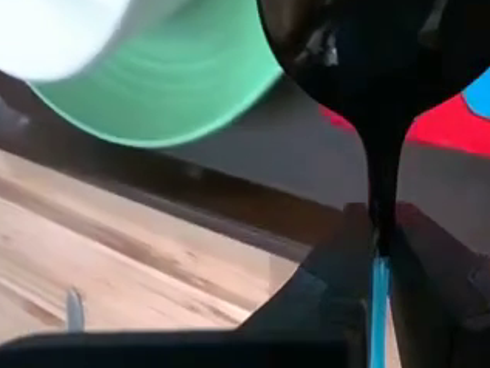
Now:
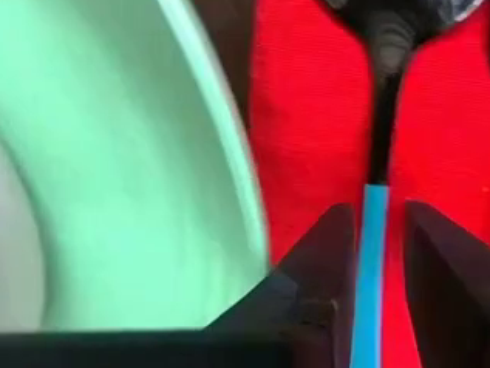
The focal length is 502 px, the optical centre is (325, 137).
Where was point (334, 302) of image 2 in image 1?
on the gripper
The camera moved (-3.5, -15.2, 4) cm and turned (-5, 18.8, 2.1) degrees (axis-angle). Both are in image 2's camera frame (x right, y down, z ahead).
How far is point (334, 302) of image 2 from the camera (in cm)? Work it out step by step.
In image 1: it moves with the camera, so can't triangulate
Estimated depth ~ 6.3 cm
